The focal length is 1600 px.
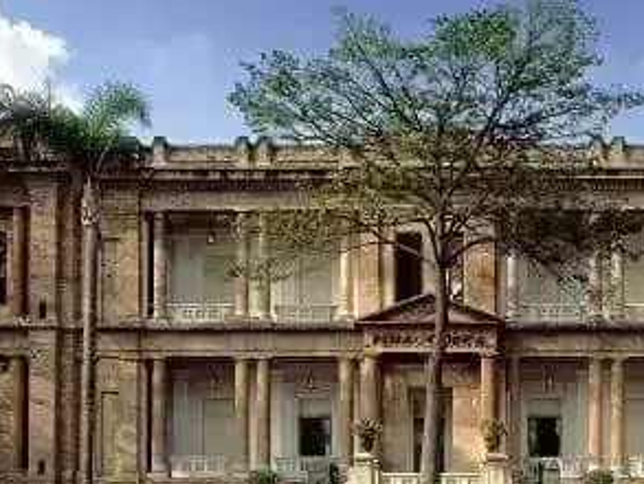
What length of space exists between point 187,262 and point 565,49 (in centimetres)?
1881

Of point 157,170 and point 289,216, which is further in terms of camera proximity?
point 157,170

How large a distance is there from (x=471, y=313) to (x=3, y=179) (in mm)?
15424

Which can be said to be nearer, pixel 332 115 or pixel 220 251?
pixel 332 115

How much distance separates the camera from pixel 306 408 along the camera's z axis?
171 feet

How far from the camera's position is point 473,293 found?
50680mm

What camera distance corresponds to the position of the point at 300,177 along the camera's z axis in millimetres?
50735

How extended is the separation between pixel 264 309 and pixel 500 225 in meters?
12.7

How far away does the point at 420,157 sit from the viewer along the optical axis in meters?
39.8

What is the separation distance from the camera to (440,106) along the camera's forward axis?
38.8 metres

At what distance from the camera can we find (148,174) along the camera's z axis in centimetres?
5143

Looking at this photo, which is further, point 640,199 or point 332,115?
point 640,199

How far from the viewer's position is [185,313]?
51.9 m

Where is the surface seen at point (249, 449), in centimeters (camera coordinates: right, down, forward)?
(-229, 658, 5102)

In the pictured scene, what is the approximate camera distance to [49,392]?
50.6 meters

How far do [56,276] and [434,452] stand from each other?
17.4 m

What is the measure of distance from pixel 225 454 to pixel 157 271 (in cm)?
630

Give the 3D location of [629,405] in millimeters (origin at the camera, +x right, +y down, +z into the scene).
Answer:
(9941, 5300, 51276)

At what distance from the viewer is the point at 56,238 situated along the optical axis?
2006 inches

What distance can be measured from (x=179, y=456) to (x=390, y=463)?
6.90 metres

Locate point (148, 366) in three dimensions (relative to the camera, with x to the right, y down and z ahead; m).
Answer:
(-5.53, 3.97, 51.65)
